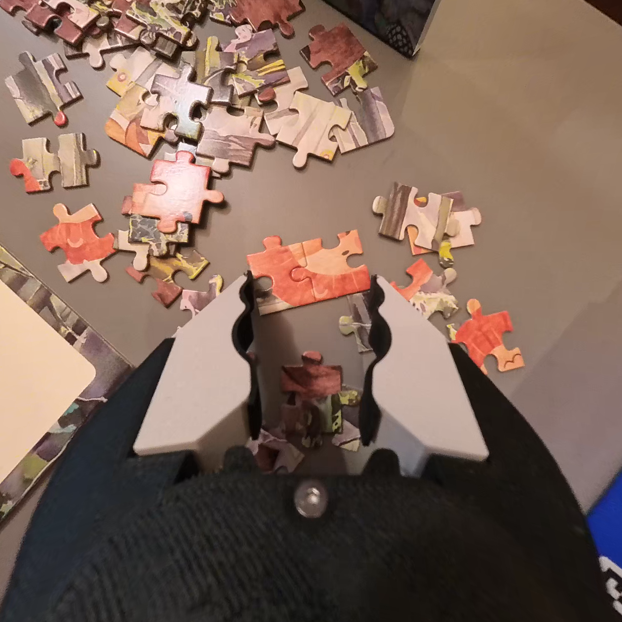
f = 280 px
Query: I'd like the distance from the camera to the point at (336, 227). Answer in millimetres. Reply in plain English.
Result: The distance between the lens and the point at (336, 227) is 156 mm.
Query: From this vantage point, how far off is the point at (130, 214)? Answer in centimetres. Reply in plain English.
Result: Looking through the camera, the point at (130, 214) is about 15.7 cm away.
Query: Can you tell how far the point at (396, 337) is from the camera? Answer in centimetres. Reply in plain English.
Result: The camera sees the point at (396, 337) at a depth of 9.2 cm.
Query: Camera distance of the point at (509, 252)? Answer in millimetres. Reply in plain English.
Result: The distance between the lens and the point at (509, 252) is 155 mm.
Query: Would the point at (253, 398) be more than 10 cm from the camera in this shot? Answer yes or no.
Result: no
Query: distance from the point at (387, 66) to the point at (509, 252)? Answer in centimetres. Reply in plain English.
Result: The 3D distance between the point at (387, 66) and the point at (509, 252) comes to 12.8 cm.
